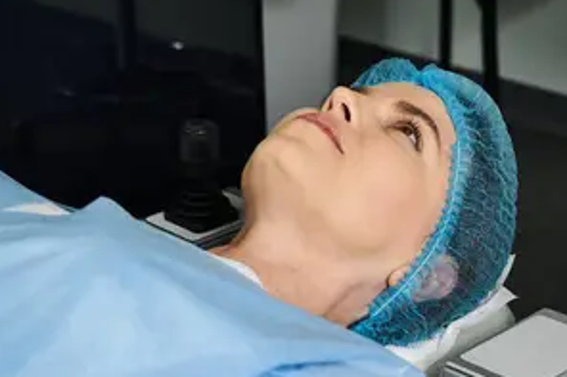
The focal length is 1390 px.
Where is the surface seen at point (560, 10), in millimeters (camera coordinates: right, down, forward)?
(645, -415, 3238)

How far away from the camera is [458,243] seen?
1431mm

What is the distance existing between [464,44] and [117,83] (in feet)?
6.16

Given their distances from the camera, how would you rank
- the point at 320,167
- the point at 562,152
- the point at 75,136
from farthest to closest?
the point at 562,152, the point at 75,136, the point at 320,167

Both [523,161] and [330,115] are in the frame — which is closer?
[330,115]

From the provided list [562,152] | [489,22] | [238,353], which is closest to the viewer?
[238,353]

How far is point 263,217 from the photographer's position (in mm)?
1404

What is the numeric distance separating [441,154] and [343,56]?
2257 mm

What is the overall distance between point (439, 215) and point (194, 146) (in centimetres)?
31

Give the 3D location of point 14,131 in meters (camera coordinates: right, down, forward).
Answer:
(-0.32, -0.07, 1.64)

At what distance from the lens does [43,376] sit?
1.05m

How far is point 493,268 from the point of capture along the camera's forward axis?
1465 mm

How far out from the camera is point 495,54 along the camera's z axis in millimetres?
2763

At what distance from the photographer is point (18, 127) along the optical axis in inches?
64.4

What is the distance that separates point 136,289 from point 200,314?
2.4 inches

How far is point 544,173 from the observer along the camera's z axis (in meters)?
3.09

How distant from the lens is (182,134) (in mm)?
1580

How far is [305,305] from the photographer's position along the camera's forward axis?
1.40 meters

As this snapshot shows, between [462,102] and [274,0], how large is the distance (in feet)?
1.17

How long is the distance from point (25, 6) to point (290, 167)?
0.41m

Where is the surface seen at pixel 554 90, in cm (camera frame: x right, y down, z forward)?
(64, -23, 330)

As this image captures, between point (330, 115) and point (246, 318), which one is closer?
point (246, 318)
